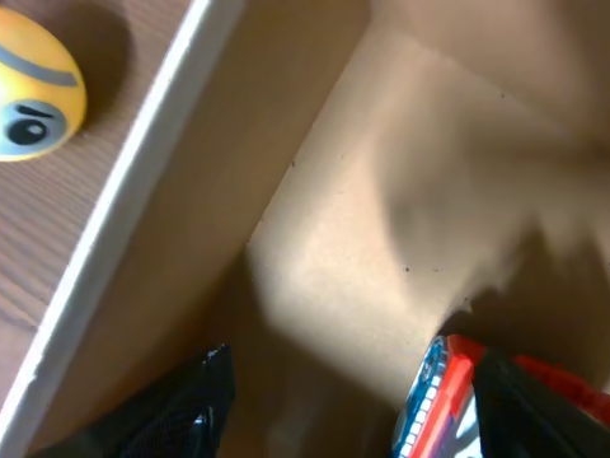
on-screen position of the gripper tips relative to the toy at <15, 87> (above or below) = Below.
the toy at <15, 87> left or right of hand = Left.
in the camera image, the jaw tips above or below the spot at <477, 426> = Above.
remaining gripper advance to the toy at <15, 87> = 0.081 m.
